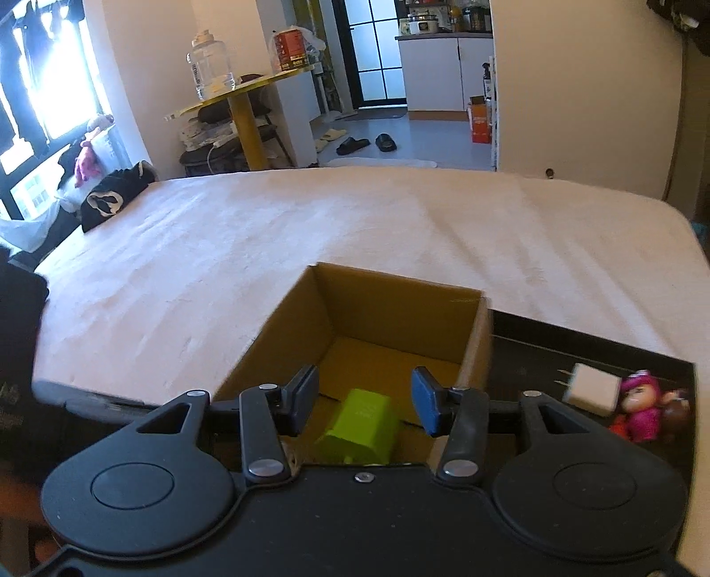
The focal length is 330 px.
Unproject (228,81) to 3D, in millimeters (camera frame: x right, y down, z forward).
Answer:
(-379, -590, 720)

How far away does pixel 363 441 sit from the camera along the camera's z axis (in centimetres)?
20.0

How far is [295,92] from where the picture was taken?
5.252 ft

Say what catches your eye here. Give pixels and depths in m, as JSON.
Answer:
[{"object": "box", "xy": [399, 302], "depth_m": 0.266}, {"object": "white plug adapter", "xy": [590, 389], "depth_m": 0.227}, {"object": "tray", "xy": [532, 355], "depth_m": 0.284}, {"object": "pale bedspread", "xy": [310, 231], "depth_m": 0.527}]

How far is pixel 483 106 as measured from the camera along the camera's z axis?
1.69m

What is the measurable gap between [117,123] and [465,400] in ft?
6.38

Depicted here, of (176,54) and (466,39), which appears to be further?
(466,39)

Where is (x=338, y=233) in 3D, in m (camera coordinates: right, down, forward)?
(-0.040, -0.093, 0.506)

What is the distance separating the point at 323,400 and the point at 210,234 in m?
0.46

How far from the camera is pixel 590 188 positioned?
0.50 meters

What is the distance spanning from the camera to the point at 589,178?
1.20 meters

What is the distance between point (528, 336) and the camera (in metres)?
0.29

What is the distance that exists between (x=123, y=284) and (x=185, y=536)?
66.5 cm

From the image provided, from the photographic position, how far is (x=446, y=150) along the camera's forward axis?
1.84m

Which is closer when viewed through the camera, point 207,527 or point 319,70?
point 207,527

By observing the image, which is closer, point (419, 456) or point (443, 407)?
point (443, 407)

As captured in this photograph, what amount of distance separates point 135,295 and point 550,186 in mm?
781

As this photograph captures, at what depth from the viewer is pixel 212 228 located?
609mm
